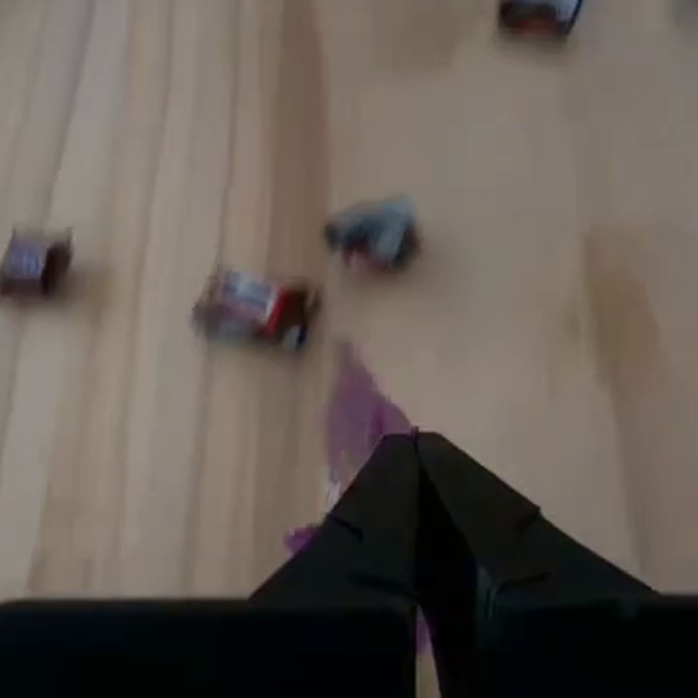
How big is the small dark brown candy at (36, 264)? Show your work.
Real size ≈ 3.0 cm
Endpoints: (0, 264), (68, 264)
Apparent size = 68 − 0 = 68 px
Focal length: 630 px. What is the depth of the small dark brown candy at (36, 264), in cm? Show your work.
Distance = focal length × real size / apparent size = 630 × 3.0 / 68 = 27.8 cm
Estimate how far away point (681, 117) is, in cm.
28.0
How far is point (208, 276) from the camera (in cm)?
28.8
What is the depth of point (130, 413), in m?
0.268
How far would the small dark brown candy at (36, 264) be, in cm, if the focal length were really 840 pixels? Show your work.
Distance = focal length × real size / apparent size = 840 × 3.0 / 68 = 37.1 cm
